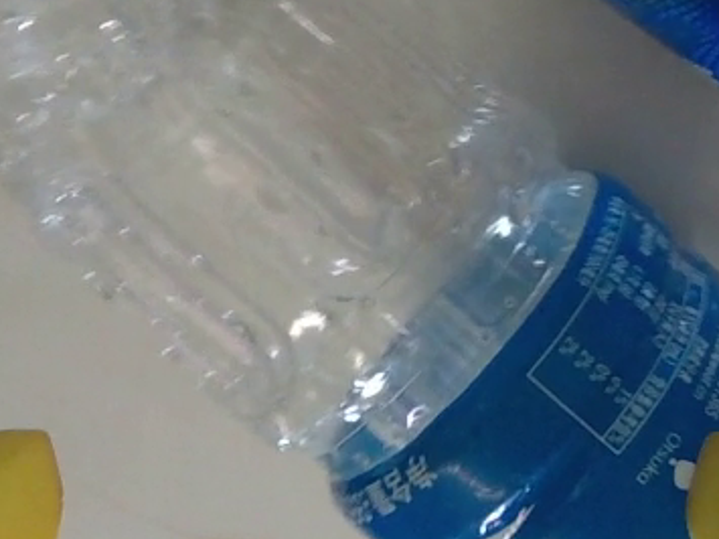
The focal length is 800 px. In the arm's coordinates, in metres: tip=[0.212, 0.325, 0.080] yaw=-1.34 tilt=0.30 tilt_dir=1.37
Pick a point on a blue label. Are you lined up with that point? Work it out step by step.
Blue label: pixel (537, 501)
Where the gripper would land: (392, 444)
Gap right in the picture ≈ 0.018 m
Gap up in the picture ≈ -0.004 m
Picture right, in the arm's axes = (cos(yaw), sin(yaw)) = (cos(-1.34), sin(-1.34)) = (0.229, -0.973)
Picture up, in the arm's axes = (-sin(yaw), cos(yaw)) = (0.973, 0.229)
Move = gap right × picture right + gap up × picture up = 0.018 × (0.229, -0.973) + (-0.004) × (0.973, 0.229) = (0.000, -0.018) m
New position = tip + move = (0.212, 0.325) + (0.000, -0.018) = (0.212, 0.307) m
Distance to move = √(0.000² + (-0.018)²) = 0.018 m
Lined up (within 0.02 m)? 0.018 < 0.02, so yes
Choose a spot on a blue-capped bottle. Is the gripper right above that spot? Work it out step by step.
Blue-capped bottle: pixel (446, 315)
Where the gripper would land: (392, 444)
Gap right in the picture ≈ 0.005 m
Gap up in the picture ≈ 0.015 m
Picture right, in the arm's axes = (cos(yaw), sin(yaw)) = (cos(-1.34), sin(-1.34)) = (0.229, -0.973)
Picture up, in the arm's axes = (-sin(yaw), cos(yaw)) = (0.973, 0.229)
Move = gap right × picture right + gap up × picture up = 0.005 × (0.229, -0.973) + 0.015 × (0.973, 0.229) = (0.016, -0.001) m
New position = tip + move = (0.212, 0.325) + (0.016, -0.001) = (0.228, 0.324) m
Distance to move = √(0.016² + (-0.001)²) = 0.016 m
Lined up (within 0.02 m)? 0.016 < 0.02, so yes
